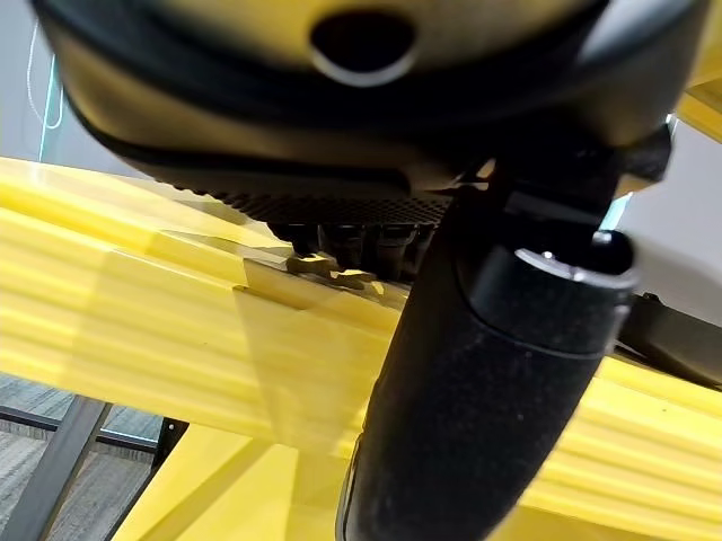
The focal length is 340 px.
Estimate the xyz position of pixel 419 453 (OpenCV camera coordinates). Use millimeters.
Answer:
(8, 32, 65)

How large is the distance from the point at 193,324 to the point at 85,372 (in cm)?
4.1

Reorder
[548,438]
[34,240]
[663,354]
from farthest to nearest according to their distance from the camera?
[663,354], [34,240], [548,438]

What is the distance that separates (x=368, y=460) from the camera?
0.073 meters

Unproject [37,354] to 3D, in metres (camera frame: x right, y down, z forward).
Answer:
(-0.109, 0.023, 0.109)

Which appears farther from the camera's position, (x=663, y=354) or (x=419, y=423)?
(x=663, y=354)

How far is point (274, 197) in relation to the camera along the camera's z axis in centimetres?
6.8

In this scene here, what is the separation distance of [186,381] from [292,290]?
0.047m

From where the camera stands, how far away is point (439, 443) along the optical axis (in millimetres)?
64

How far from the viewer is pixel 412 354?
0.065 meters

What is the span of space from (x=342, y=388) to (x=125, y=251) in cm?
7.9

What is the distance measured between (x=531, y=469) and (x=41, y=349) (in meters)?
0.144

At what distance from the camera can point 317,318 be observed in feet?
0.351

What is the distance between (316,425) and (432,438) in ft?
0.209

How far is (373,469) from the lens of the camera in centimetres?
7.2

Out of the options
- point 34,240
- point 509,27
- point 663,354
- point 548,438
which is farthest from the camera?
point 663,354

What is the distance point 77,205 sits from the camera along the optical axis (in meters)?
0.104

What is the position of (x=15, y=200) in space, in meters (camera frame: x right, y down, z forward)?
(-0.107, -0.025, 0.099)

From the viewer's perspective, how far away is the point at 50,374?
0.111 m

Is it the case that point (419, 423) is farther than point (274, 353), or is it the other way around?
point (274, 353)

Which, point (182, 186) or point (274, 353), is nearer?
point (182, 186)

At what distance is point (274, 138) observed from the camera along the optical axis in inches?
1.97
